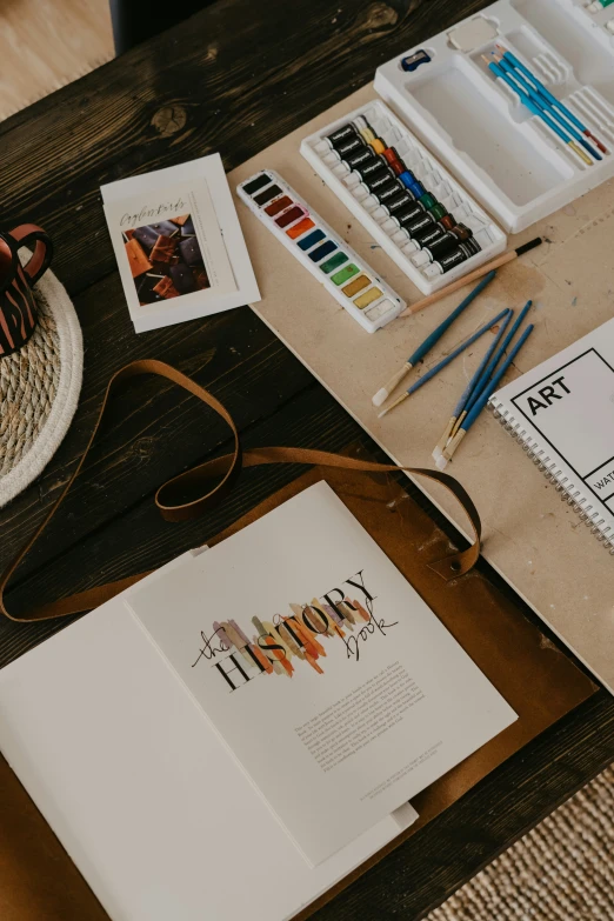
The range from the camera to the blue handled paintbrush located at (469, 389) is 1.22 m.
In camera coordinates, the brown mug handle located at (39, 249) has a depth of 1.19 m.
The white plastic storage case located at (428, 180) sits 1.28 m from the camera.
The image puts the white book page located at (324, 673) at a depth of 1.13 m.
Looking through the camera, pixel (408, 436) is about 1.22 m away.
